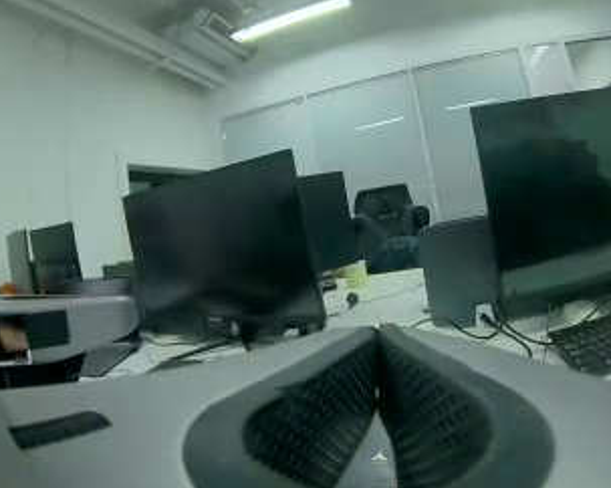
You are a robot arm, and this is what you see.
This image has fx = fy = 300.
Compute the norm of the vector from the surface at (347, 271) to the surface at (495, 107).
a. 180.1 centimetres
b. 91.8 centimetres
b
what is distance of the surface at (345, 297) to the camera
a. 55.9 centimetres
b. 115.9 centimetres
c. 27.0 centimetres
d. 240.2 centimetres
b
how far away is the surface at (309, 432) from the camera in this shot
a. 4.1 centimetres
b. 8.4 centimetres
b
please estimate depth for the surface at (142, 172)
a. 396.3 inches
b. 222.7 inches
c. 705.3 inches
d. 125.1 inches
d
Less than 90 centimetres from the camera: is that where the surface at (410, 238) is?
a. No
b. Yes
a
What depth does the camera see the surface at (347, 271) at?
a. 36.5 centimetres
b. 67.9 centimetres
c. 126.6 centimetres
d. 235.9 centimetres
c
